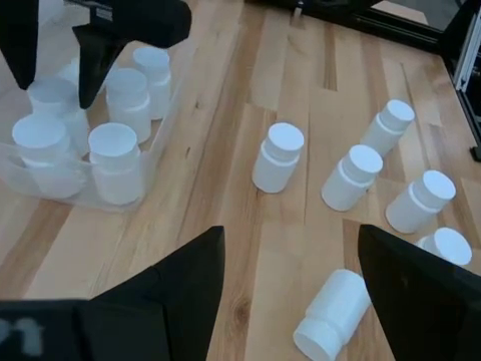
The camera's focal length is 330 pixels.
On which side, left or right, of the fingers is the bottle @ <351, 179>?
right
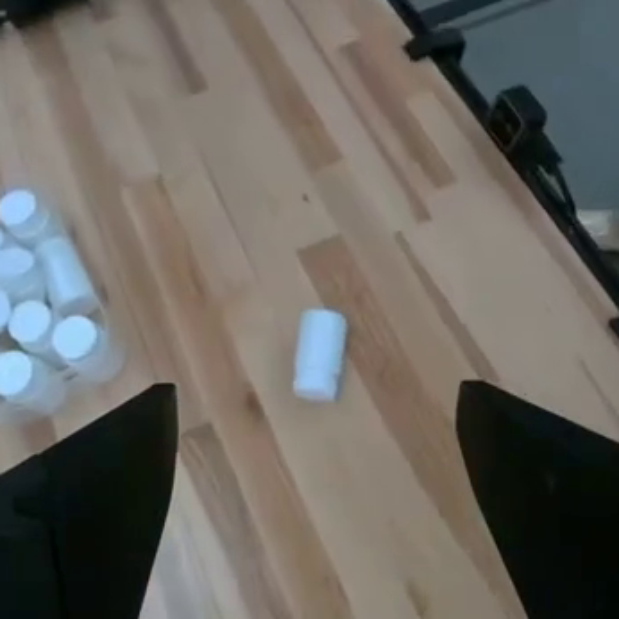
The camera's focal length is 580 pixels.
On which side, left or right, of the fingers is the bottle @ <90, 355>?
left
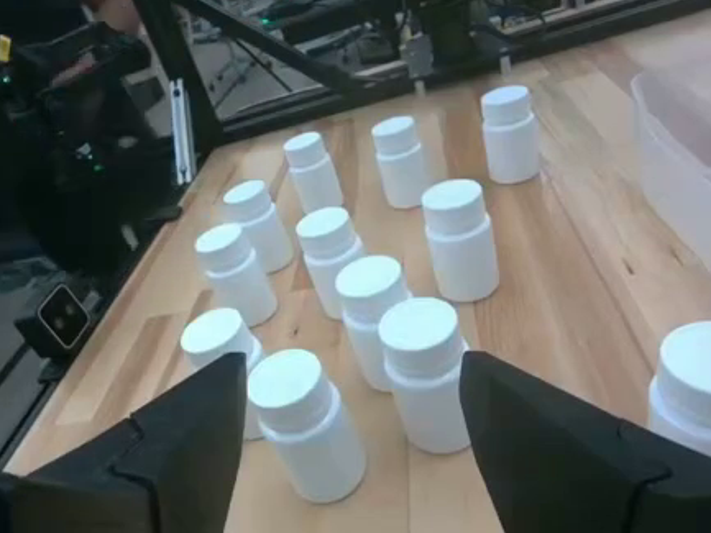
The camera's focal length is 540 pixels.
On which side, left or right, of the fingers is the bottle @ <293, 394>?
left
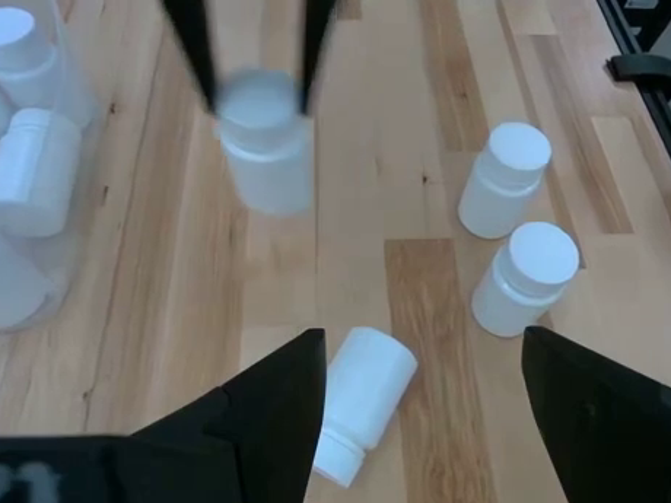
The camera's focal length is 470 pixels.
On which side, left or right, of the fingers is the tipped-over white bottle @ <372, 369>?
left
